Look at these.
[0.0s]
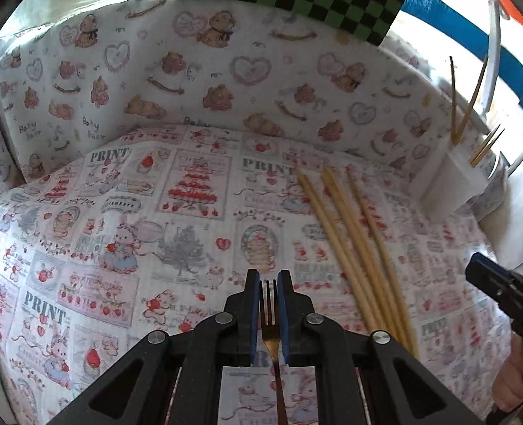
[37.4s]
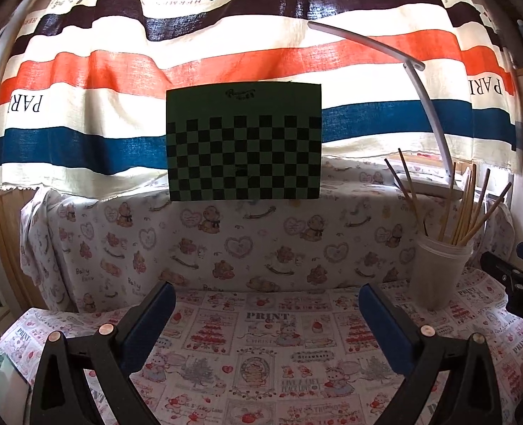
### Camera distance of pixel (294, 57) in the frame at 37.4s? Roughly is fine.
0.33 metres

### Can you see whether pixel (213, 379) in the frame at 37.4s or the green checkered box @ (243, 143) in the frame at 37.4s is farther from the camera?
The green checkered box @ (243, 143) in the frame at 37.4s

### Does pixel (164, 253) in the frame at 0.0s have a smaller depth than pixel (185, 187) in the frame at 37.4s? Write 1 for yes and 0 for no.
1

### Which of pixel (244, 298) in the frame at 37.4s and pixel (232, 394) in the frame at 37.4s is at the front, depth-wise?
Pixel (232, 394) in the frame at 37.4s

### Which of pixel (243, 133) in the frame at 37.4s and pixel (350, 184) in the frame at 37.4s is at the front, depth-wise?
Pixel (243, 133) in the frame at 37.4s

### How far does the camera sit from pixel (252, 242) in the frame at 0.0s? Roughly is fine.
0.16 metres

